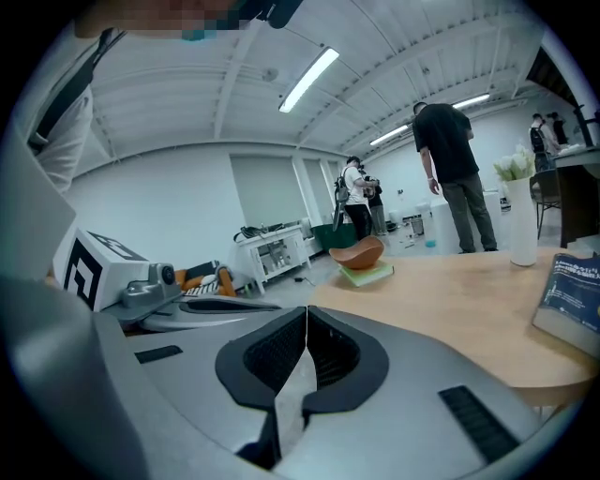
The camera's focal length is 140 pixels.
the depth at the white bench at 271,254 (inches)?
The camera is 92.3 in from the white bench at 271,254.
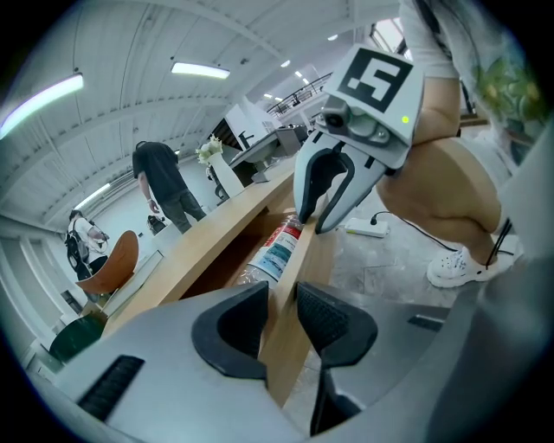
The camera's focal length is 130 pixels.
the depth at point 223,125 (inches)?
The camera is 152.8 in from point 223,125.
